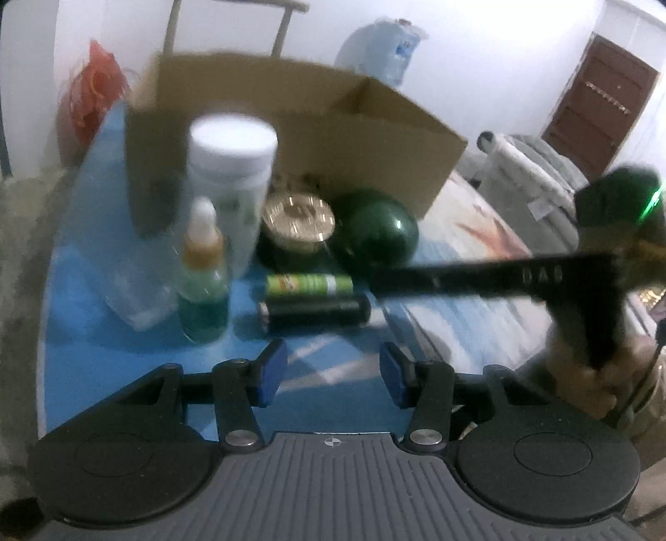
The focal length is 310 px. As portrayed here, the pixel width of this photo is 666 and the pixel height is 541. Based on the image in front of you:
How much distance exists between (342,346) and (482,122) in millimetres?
2544

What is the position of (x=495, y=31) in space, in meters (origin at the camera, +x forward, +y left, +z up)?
(1.413, -1.082, 1.656)

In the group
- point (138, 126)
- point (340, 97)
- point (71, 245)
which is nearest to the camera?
point (138, 126)

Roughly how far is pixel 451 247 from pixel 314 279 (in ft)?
0.647

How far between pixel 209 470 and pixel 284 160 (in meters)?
0.197

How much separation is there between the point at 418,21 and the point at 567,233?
1.544 metres

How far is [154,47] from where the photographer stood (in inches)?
39.81

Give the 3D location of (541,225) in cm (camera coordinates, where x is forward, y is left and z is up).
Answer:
(63.2, -50.0, 12.1)

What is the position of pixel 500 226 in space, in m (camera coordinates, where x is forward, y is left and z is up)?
(0.433, -0.255, 0.077)

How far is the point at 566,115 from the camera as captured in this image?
6.878 feet

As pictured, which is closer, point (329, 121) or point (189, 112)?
point (189, 112)

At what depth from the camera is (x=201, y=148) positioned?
5.42 inches

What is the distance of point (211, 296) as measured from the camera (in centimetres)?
14.9

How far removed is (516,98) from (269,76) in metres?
2.591

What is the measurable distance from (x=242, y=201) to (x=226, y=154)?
29mm

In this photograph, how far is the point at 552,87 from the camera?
6.371 feet

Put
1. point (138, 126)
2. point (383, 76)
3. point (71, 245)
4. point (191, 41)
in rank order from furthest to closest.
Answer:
point (383, 76), point (191, 41), point (71, 245), point (138, 126)

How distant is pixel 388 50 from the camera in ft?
4.267

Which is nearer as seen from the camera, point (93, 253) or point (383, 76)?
point (93, 253)

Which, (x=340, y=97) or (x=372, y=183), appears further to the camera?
(x=340, y=97)

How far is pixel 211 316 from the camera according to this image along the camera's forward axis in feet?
0.525

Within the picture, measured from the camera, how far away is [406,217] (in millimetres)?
245

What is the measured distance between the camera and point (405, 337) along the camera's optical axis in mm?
234
